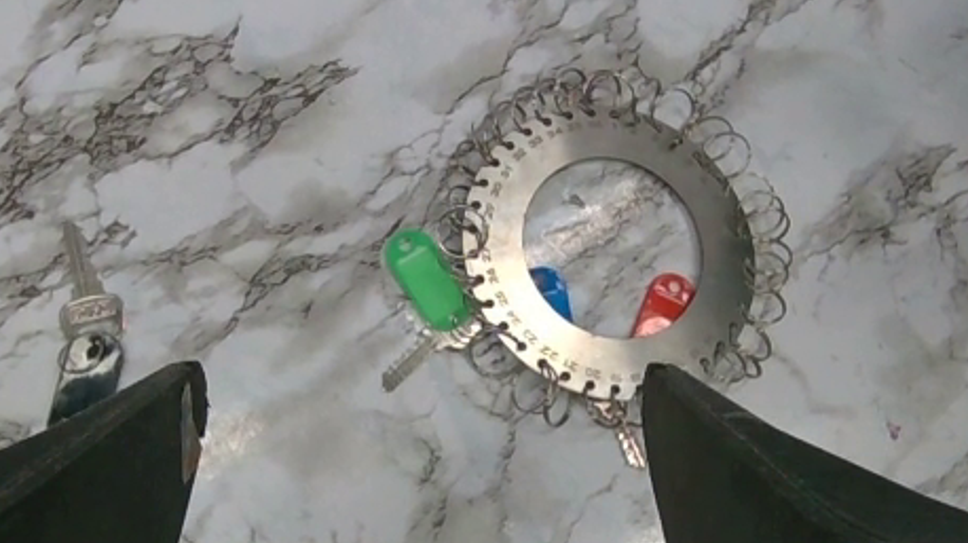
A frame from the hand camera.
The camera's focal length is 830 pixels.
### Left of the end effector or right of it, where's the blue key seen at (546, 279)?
Right!

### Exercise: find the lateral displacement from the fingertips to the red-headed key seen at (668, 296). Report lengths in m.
0.104 meters right, approximately.

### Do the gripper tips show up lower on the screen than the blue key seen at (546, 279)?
Yes.

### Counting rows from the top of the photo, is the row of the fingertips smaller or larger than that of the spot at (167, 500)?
The row number is smaller for the fingertips.

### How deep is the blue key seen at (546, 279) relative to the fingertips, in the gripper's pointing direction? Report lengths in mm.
155 millimeters along the approach axis.

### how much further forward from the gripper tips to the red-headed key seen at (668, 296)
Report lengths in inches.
Roughly 6.1 inches ahead of the tips.

